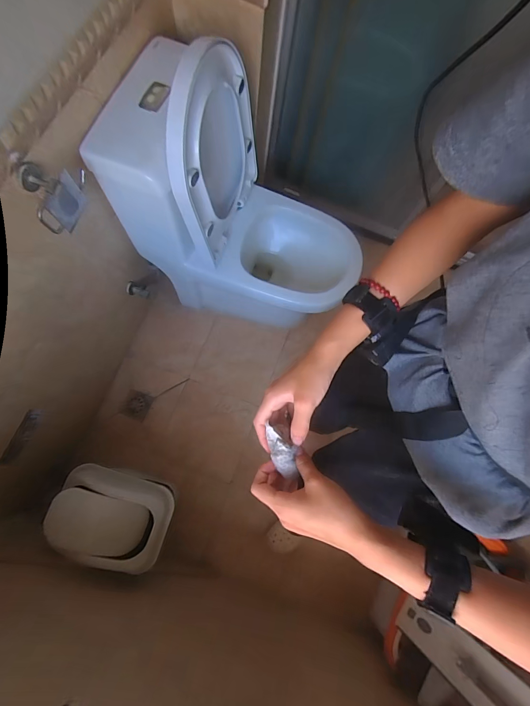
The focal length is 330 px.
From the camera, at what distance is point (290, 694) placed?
2.281 feet

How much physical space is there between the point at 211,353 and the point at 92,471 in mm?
631

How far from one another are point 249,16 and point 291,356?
0.99 metres

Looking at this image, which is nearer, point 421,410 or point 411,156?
point 421,410

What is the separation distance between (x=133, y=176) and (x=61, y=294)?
354 mm

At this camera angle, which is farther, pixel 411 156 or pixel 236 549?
pixel 411 156

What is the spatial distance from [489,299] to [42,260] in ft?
2.64

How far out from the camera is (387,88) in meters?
1.30

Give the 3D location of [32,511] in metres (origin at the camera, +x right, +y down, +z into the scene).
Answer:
(-0.642, 0.439, 0.920)

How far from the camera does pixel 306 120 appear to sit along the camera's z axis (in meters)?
1.28

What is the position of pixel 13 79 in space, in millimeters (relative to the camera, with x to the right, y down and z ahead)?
(-384, -418, 507)

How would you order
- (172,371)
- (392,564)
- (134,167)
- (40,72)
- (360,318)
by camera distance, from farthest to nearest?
(172,371) > (134,167) > (40,72) > (360,318) > (392,564)

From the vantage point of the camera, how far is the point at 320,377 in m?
0.36

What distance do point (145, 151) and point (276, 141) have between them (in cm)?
78.3

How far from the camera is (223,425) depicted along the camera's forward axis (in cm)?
125.8

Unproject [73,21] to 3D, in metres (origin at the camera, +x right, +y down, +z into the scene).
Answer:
(-0.323, -0.557, 0.558)

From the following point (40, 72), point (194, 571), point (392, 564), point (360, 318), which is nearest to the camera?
point (392, 564)

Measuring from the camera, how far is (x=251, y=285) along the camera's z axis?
100.3 cm

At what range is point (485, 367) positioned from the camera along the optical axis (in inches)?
9.76

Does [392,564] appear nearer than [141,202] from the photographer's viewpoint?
Yes

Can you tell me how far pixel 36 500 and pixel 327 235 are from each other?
47.37 inches

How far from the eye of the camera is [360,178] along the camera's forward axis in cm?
141.2

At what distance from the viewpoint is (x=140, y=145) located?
2.259 feet
